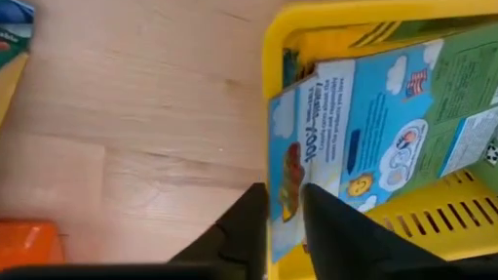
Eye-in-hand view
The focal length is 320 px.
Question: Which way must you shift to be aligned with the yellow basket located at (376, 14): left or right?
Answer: right

